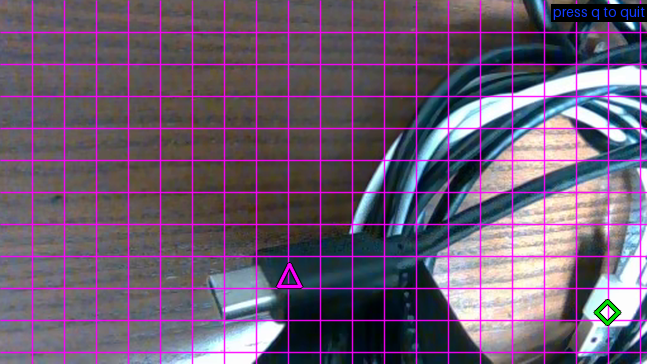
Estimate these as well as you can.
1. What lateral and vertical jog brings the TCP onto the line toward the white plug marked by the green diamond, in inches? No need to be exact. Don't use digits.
Right: three inches, down: one inch
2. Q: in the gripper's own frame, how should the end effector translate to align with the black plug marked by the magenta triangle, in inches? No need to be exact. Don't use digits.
Left: one inch, up: one inch
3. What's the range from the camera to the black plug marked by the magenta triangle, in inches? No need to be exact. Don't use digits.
Three inches
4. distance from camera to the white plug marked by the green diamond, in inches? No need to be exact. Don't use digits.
Five inches
